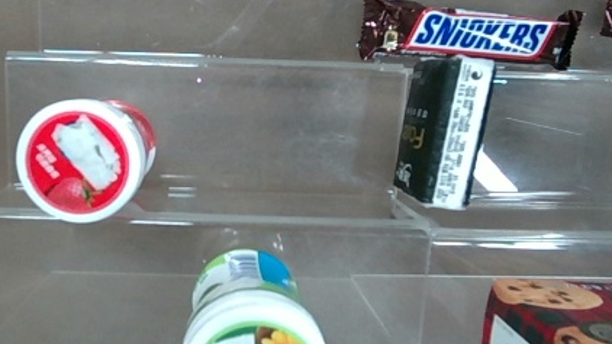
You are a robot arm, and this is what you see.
Query: Quick one: the white lid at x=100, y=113 narrower than 0.1 meters?
Options: Yes | No
Result: Yes
Query: right or left: to end up in the horizontal centre of the frame, which way does the white lid move?
Options: right | left
Result: right
